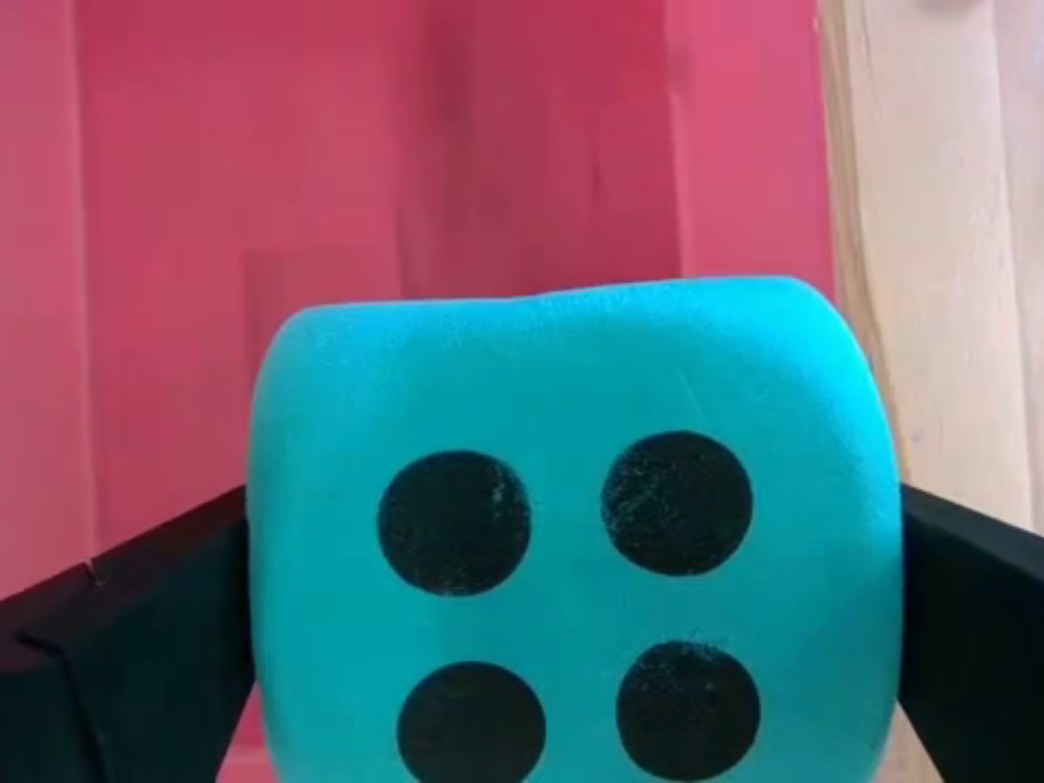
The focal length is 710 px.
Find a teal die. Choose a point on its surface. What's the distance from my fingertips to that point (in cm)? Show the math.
Where the fingertips would meet: at (576, 509), depth ≈ 10.9 cm
Teal die: at (577, 540), depth ≈ 7.7 cm
Ahead = object depth - fingertip depth = 7.7 - 10.9 = -3.2 cm
Right of the fingertips ≈ -0.3 cm
Down from the fingertips ≈ -0.2 cm
Distance = √(ahead² + right² + down²) = √((-3.2)² + (-0.3)² + (-0.2)²) = 3.2 cm
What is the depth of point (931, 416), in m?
0.201
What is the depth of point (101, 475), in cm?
19.3
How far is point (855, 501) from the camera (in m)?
0.077
